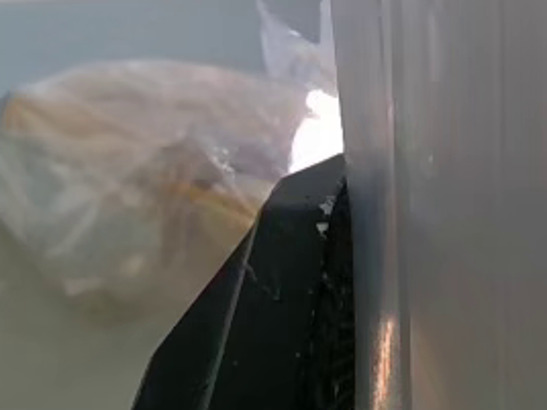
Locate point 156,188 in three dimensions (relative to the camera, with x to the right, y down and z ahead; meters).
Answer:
(-0.065, -0.010, 0.485)

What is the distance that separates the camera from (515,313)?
79 mm

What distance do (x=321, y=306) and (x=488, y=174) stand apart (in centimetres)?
2.0

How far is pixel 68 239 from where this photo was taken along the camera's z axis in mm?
462

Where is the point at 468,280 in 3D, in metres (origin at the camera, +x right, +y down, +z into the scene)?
(0.019, 0.008, 0.080)

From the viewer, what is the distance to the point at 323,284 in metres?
0.075

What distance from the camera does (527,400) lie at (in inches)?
3.22

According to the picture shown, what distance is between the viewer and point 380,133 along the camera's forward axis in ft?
0.270

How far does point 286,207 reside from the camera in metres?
0.085

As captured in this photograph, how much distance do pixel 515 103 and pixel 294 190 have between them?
0.027 m

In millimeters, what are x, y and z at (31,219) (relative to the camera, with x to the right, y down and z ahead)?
(-136, 7, 499)

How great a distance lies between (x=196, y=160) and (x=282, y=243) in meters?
0.429

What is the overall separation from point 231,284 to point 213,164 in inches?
16.88

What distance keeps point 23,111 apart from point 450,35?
562mm

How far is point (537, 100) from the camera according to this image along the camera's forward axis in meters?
0.073

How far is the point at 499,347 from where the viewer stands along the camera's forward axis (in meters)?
0.081

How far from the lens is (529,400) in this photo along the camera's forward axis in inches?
3.22

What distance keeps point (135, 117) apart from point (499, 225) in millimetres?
501
